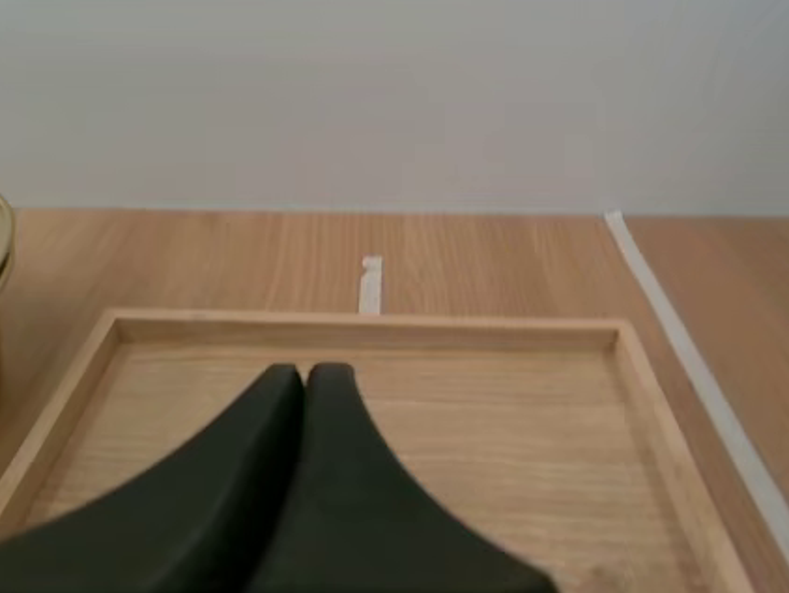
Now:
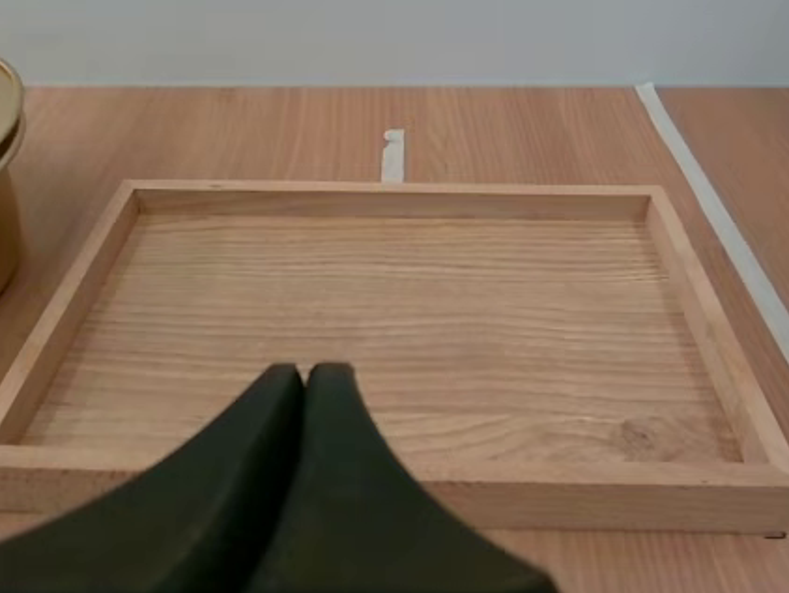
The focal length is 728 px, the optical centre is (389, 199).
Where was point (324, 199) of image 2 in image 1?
[302, 330]
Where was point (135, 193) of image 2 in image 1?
[117, 323]
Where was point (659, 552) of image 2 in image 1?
out of view
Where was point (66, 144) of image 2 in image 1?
[50, 268]
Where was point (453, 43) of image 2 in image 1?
[430, 173]
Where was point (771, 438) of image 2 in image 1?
[738, 587]
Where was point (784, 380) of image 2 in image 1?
[752, 521]
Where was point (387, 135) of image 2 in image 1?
[365, 263]
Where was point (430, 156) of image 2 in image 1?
[407, 285]
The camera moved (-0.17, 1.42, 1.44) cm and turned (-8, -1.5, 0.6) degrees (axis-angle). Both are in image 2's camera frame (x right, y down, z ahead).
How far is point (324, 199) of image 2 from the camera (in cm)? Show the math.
Match in image 1: (302, 330)
Lens distortion: small
Corrected for the turn = (302, 330) rotated by (8, 1.5, -0.6) degrees = (323, 228)
Shift in y = 228 − 199 = 29 px
Pixels from centre = 228 − 199 = 29 px
Depth = (focal length × move down − pixels from centre × move ahead) / shift = (728 × 1.42 − 29 × 1.44) / 29 = (1033.76 − 41.76) / 29 = 992 / 29 = 34.2 cm
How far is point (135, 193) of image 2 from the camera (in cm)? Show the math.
Match in image 1: (117, 323)
Lens distortion: small
Corrected for the turn = (117, 323) rotated by (8, 1.5, -0.6) degrees = (143, 222)
Shift in y = 222 − 193 = 29 px
Pixels from centre = 222 − 199 = 23 px
Depth = (focal length × move down − pixels from centre × move ahead) / shift = (728 × 1.42 − 23 × 1.44) / 29 = (1033.76 − 33.12) / 29 = 1000.64 / 29 = 34.5 cm
